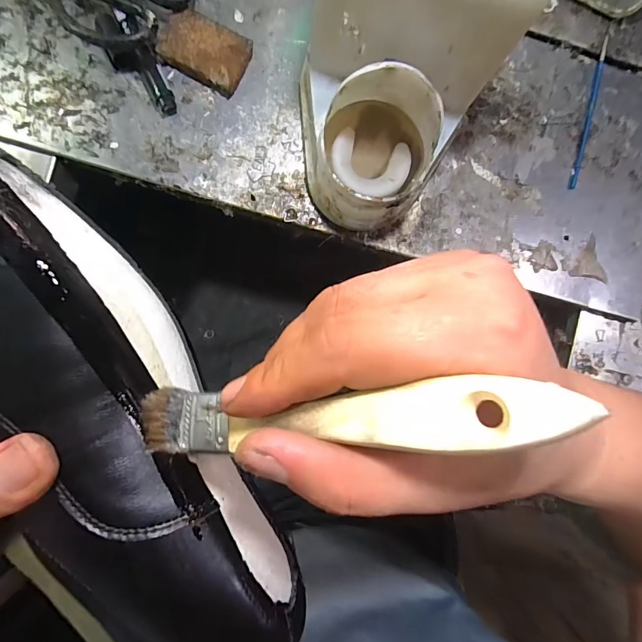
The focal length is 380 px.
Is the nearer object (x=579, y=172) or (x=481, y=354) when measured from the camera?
(x=481, y=354)

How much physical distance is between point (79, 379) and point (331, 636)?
24.4 cm

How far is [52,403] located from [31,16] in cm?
36.6

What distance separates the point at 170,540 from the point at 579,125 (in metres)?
0.47

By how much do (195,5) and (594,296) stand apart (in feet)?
1.51

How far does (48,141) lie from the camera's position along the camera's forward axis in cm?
31.7

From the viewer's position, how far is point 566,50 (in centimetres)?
37.1

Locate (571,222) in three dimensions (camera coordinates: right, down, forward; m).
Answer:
(0.242, -0.095, 0.365)

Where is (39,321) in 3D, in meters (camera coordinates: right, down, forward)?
(-0.107, 0.000, 0.143)

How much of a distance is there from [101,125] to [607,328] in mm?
505

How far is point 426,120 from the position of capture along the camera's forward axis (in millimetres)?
276

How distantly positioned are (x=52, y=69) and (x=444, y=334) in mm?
404

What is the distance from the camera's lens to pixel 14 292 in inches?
5.56

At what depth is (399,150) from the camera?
12.18 inches

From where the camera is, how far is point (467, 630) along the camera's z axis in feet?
0.85

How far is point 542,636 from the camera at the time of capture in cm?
61.6

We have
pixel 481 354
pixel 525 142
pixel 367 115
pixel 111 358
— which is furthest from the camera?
pixel 525 142

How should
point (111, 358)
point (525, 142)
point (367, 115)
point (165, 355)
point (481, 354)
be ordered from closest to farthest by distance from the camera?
point (481, 354), point (111, 358), point (165, 355), point (367, 115), point (525, 142)

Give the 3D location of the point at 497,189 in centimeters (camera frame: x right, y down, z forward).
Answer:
(16.6, -12.4, 35.6)

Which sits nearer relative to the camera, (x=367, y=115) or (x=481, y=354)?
(x=481, y=354)

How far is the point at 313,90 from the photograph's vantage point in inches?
11.55

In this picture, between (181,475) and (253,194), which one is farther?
(253,194)

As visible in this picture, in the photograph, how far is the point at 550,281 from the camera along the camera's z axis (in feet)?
1.19
